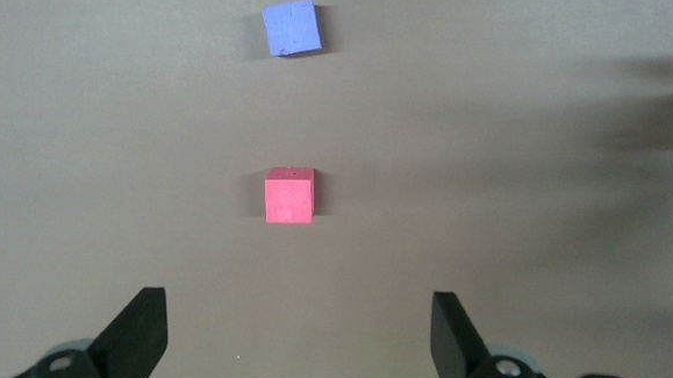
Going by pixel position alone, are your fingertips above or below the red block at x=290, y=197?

below

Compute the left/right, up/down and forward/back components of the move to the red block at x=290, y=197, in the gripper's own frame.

4.0 cm to the left / 4.0 cm down / 42.0 cm forward

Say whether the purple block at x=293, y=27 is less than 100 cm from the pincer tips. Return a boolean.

true

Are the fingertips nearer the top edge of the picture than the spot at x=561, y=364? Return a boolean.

true

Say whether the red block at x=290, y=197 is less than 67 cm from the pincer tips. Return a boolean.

true

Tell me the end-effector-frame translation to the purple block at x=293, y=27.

3.2 cm to the left / 17.2 cm up / 39.4 cm forward

